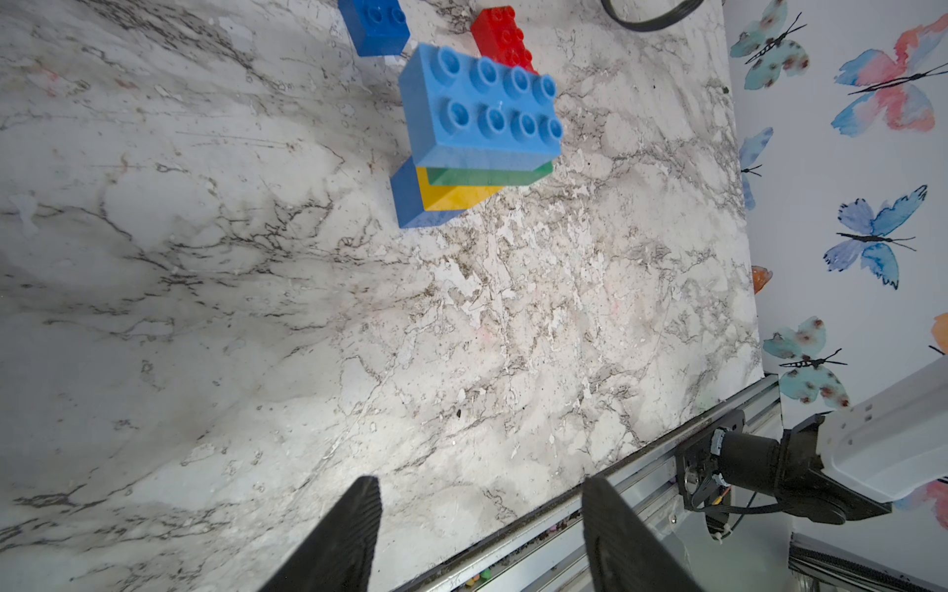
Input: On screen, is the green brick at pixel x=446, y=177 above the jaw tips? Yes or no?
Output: Yes.
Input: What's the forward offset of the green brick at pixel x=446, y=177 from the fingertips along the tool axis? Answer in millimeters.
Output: To be level with the green brick at pixel x=446, y=177, the gripper must still advance 89 millimeters.
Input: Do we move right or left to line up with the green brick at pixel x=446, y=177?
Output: Horizontally, the green brick at pixel x=446, y=177 is offset from the gripper to the left.
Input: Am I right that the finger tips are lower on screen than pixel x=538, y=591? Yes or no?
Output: No.
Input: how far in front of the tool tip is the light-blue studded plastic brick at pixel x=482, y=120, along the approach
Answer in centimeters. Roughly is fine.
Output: Depth-wise, along the approach, the light-blue studded plastic brick at pixel x=482, y=120 lies in front of the fingers by 7 centimeters.
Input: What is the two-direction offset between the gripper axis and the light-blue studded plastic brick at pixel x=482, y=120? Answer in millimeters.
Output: To line the gripper up with the light-blue studded plastic brick at pixel x=482, y=120 in its own frame, it should move 1 millimeter right and 89 millimeters up.
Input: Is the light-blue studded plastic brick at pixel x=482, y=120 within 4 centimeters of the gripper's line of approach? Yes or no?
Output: No
